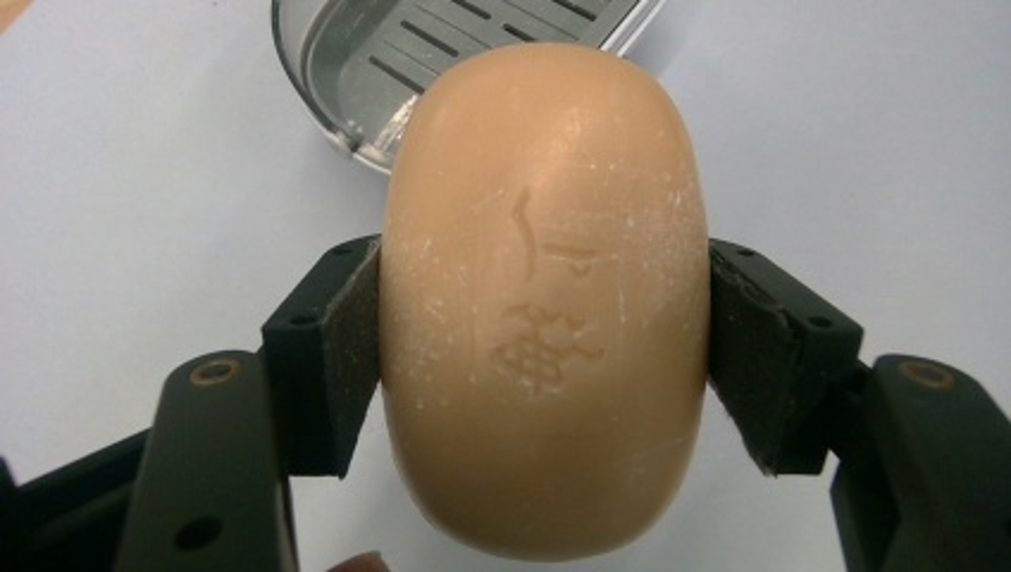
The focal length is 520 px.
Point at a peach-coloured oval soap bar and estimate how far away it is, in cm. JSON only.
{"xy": [544, 263], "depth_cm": 7.3}
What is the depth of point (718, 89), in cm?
19.9
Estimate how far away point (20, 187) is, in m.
0.19
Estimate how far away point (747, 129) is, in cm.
19.8
